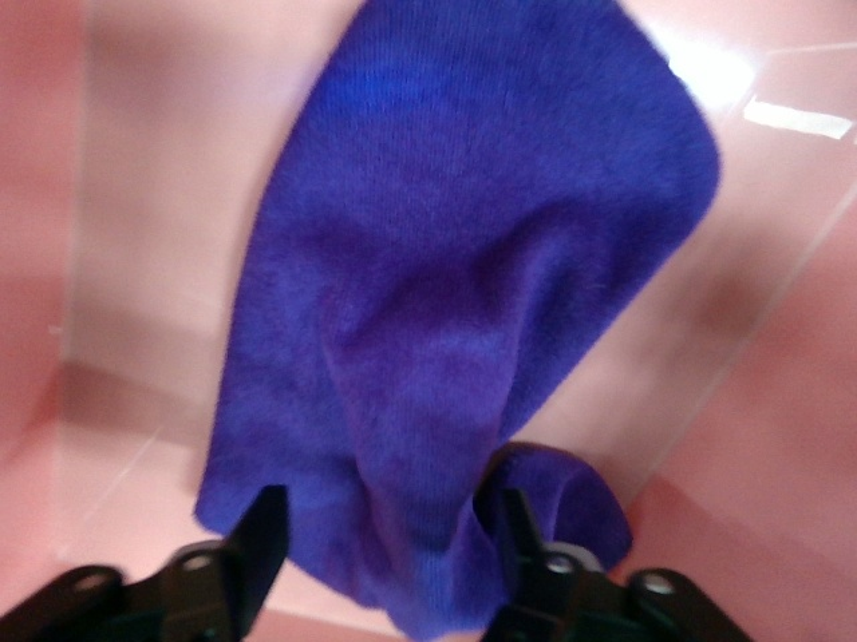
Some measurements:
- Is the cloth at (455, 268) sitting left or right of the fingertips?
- right
